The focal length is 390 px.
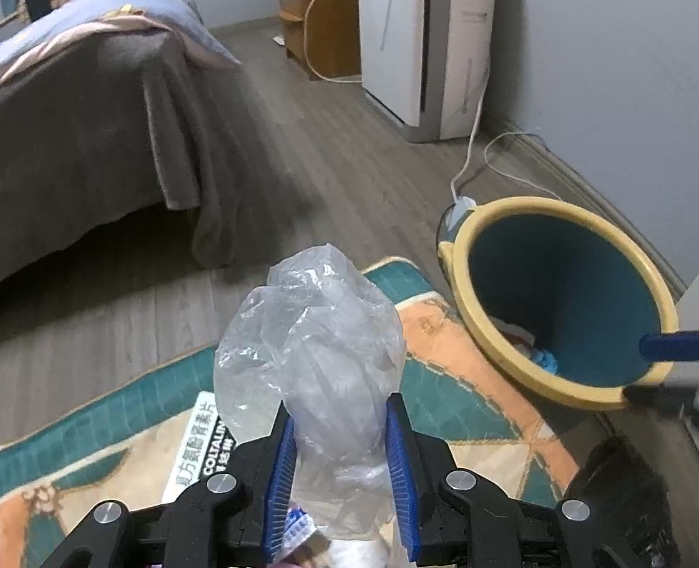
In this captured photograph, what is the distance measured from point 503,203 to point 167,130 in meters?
0.51

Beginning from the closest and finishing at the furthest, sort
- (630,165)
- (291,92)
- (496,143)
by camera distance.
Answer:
(630,165) < (496,143) < (291,92)

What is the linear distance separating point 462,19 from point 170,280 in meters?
0.92

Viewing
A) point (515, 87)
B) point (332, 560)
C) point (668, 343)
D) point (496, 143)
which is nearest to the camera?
point (668, 343)

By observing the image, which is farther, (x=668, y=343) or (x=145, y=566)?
(x=668, y=343)

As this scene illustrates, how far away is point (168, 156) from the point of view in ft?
1.82

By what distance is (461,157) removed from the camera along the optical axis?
973 mm

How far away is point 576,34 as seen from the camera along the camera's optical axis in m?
0.62

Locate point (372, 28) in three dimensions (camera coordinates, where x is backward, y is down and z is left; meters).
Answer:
(-0.964, -0.767, -0.072)

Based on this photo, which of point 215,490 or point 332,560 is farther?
point 332,560

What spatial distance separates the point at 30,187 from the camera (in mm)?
503

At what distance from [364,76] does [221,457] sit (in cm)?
125.2

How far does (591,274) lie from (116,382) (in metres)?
0.75

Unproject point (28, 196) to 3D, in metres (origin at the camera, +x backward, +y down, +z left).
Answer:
(-0.510, -0.176, 0.586)

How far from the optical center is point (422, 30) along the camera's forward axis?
2.568 feet

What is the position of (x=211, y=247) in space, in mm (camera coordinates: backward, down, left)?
(-713, -74, 266)

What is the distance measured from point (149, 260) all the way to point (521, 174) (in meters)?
0.93

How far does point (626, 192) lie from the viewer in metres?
0.67

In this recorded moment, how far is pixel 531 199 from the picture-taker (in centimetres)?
41.0

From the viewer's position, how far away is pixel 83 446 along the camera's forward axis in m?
0.26

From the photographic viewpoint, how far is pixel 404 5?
2.511 feet

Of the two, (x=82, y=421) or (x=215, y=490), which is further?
(x=82, y=421)

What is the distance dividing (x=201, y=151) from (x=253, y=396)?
601 millimetres
